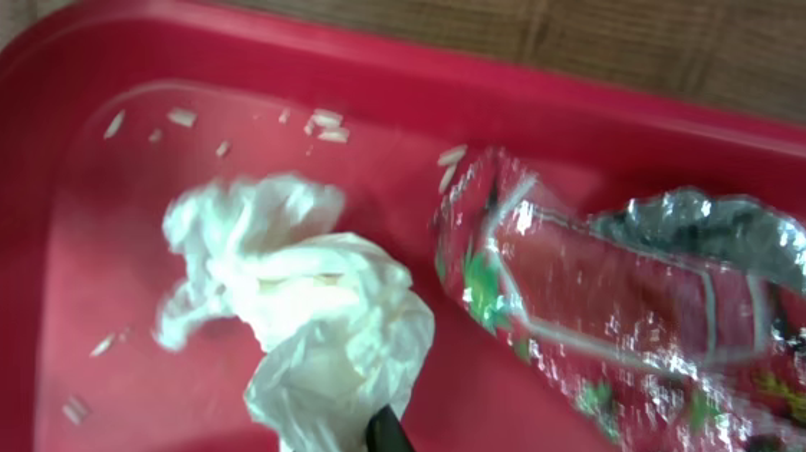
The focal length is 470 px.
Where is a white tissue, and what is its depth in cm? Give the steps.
Position in the image: (309, 284)
Endpoints: (174, 202), (407, 402)
Size in the image = √((407 - 174)² + (402 - 202)²) = 307 px
True size ≈ 7.0 cm
Depth = focal length · true size / size in the image = 470 · 7.0 / 307 = 10.7 cm
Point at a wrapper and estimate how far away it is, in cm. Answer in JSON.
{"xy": [644, 314], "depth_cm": 9.7}
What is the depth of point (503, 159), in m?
0.102
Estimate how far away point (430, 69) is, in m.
0.088
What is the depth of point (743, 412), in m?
0.098
